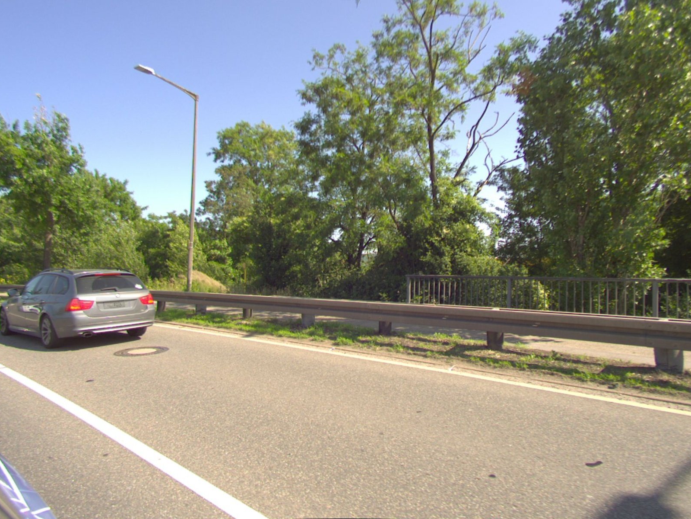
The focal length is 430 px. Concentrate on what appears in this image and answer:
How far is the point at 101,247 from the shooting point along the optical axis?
3063cm

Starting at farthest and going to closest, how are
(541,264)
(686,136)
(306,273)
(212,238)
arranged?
(212,238) > (541,264) > (306,273) > (686,136)

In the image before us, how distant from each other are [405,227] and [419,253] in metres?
0.86

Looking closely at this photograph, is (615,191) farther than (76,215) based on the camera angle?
No

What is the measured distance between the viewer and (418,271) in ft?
39.5

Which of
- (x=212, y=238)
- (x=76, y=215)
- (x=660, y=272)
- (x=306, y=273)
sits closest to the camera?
(x=660, y=272)

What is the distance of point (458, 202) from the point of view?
11794 mm

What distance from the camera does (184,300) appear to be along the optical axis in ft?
25.4

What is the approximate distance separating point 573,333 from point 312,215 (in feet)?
32.0

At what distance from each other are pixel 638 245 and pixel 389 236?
18.6 feet

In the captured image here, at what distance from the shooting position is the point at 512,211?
18.8 meters

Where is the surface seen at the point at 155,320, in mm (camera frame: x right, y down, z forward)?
(-3179, 983, 7224)

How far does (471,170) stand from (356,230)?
3.87m

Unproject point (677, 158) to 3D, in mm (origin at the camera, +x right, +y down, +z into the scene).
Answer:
(6100, -1804, 7867)

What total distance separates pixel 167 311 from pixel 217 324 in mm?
2551

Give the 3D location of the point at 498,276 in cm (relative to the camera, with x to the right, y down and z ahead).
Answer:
(354, 38, 998)

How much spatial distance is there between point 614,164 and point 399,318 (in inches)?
188

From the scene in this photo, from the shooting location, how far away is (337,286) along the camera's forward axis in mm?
13292

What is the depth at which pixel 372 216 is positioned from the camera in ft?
50.5

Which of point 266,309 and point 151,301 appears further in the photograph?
point 266,309

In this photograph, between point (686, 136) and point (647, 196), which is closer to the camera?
point (686, 136)

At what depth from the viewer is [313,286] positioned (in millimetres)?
14101

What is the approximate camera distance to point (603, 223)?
8.37 m
